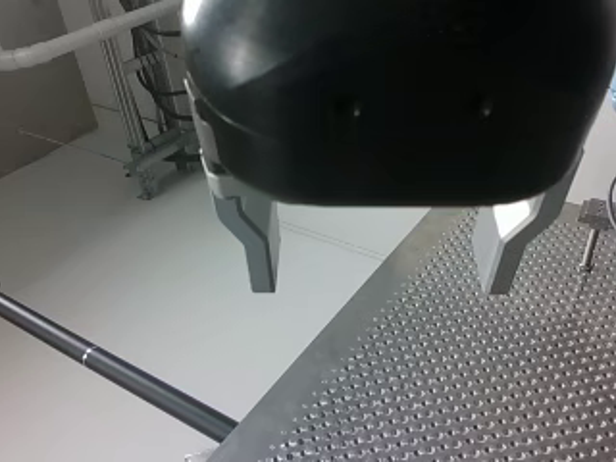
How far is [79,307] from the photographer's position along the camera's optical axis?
6.200ft

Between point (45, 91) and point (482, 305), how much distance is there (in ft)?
8.373

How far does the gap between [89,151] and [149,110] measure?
0.501 metres

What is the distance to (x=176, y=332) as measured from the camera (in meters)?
1.757

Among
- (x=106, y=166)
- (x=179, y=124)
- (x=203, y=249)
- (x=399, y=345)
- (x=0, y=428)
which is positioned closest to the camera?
(x=399, y=345)

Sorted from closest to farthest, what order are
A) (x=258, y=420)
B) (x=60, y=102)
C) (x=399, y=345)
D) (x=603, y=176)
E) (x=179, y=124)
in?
(x=258, y=420)
(x=399, y=345)
(x=603, y=176)
(x=179, y=124)
(x=60, y=102)

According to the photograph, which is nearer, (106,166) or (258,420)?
(258,420)

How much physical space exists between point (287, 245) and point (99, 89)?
4.590 ft

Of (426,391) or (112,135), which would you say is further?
(112,135)

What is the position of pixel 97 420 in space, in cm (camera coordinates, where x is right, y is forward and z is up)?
(-55.2, 155.8, -49.9)

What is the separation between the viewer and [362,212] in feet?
6.278

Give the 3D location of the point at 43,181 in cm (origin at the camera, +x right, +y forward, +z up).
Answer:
(-113.2, 258.7, 20.9)

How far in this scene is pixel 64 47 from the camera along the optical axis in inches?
75.79

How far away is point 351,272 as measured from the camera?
1.911m

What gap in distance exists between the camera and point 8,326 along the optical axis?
74.33 inches

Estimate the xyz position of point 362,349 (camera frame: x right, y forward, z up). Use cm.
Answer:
(6.7, 70.9, -14.5)

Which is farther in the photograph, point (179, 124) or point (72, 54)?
point (72, 54)

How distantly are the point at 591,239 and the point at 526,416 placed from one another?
0.950 ft

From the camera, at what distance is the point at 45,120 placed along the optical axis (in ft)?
9.166

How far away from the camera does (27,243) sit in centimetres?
220.7

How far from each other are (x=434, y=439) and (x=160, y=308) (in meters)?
1.382

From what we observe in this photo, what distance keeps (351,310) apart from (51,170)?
2.274 m

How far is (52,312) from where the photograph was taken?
74.14 inches
